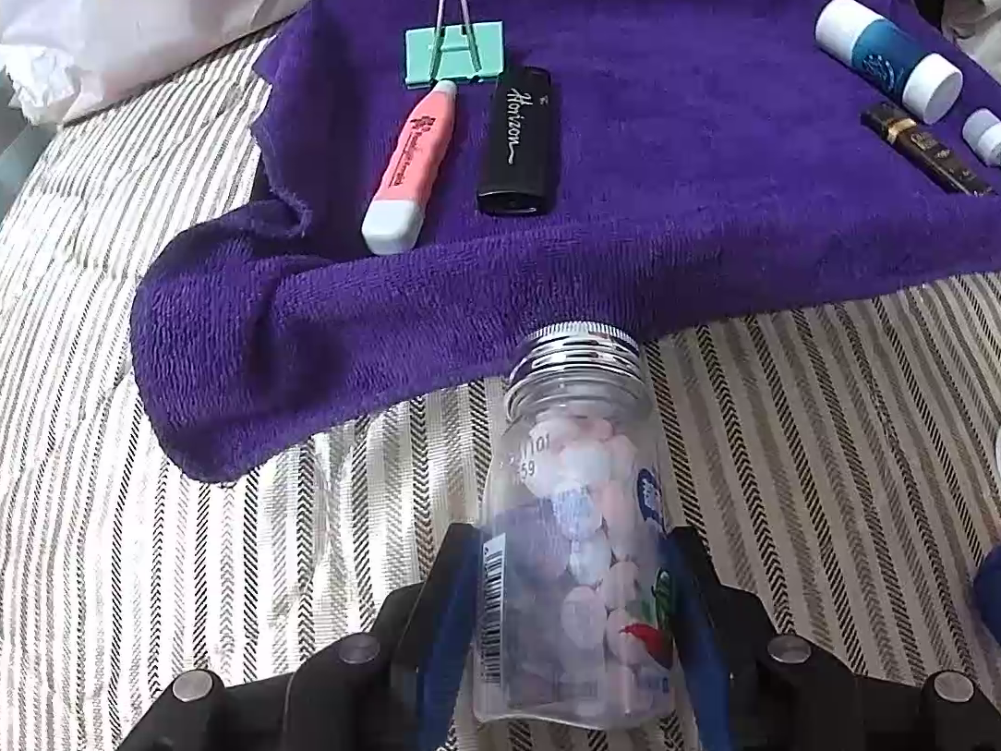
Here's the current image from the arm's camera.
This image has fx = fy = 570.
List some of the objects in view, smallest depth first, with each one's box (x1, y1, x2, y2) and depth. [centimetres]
- pink correction pen: [362, 80, 457, 255], 15.6 cm
- black lighter: [476, 67, 556, 216], 16.6 cm
- black lighter: [862, 102, 995, 196], 19.8 cm

